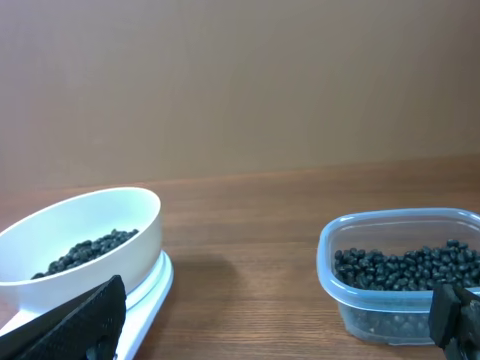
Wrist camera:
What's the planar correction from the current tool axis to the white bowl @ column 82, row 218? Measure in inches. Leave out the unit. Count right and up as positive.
-9.8, -5.4

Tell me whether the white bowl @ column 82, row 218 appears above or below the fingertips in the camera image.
above

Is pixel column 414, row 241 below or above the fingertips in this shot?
above

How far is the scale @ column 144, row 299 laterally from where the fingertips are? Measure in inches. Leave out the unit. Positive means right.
-5.7

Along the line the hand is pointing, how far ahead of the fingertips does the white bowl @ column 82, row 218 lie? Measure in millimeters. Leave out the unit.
266

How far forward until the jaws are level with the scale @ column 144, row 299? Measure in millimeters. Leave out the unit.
178

